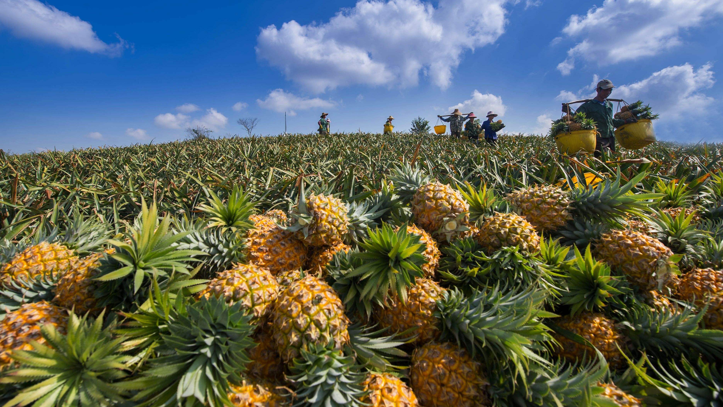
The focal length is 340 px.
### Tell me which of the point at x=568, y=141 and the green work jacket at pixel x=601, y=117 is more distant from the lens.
The green work jacket at pixel x=601, y=117 is further.

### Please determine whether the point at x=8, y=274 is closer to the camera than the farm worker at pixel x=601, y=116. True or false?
True

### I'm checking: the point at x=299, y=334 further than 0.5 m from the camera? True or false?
True

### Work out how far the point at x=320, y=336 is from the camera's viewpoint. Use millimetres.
Maybe 1063 mm.

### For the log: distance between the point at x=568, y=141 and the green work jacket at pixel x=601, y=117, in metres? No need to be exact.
approx 1.80 m

